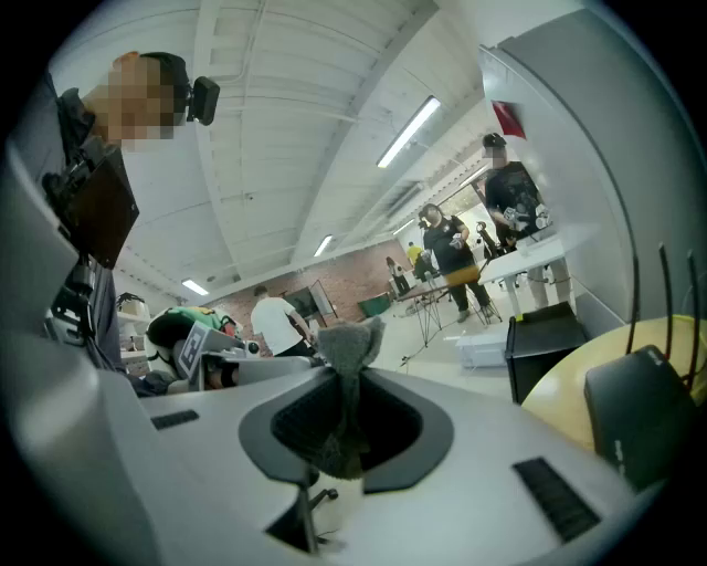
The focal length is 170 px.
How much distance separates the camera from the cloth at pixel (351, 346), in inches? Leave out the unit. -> 3.8
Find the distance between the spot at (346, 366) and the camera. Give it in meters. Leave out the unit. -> 0.095
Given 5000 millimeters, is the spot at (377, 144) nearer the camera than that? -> yep
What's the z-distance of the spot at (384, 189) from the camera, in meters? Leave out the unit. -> 3.257
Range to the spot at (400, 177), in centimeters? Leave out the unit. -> 285.9
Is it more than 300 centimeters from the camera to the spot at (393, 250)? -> yep
